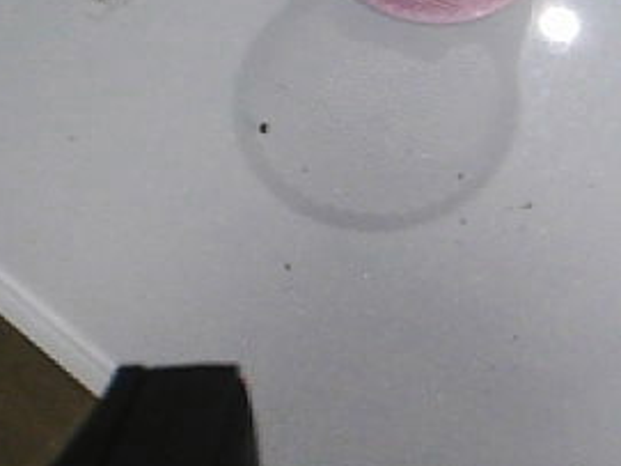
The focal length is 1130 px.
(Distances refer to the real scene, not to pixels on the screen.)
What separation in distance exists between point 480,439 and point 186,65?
0.500 ft

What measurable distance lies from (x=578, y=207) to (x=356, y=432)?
0.098m

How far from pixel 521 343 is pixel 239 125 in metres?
0.113

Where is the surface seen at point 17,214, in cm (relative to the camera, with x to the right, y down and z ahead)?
(-8.8, -0.6, 35.6)

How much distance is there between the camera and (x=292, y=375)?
0.333 m

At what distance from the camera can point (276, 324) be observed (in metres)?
0.339

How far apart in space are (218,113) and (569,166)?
11.4cm

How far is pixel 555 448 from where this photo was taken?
1.053 feet

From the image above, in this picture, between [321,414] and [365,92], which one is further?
[365,92]

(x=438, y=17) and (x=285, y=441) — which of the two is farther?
(x=438, y=17)

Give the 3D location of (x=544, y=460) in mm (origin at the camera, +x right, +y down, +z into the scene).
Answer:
(66, 64, 320)

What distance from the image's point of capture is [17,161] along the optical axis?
363mm

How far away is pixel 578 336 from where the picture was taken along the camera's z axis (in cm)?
33.3

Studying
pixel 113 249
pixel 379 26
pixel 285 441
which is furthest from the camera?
pixel 379 26

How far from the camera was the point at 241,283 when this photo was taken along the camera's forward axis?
344 mm

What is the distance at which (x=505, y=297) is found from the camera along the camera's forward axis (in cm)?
33.8

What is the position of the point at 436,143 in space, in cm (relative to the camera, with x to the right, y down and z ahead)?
(4.0, -2.8, 35.8)

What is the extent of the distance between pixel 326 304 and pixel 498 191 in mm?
65

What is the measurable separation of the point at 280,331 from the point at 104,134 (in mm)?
87

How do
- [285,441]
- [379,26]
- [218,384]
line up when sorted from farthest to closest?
[379,26] → [285,441] → [218,384]

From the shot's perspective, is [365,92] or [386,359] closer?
[386,359]

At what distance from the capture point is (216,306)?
34.2 centimetres

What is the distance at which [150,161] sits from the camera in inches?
14.22
